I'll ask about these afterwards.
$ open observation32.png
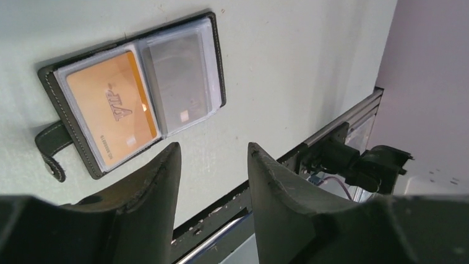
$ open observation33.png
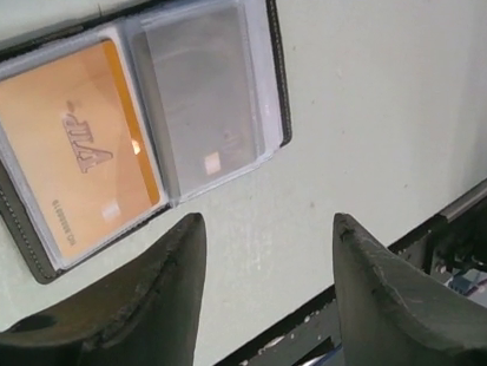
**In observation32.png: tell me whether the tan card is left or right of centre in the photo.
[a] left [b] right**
[a]

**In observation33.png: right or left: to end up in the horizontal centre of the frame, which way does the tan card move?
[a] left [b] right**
[b]

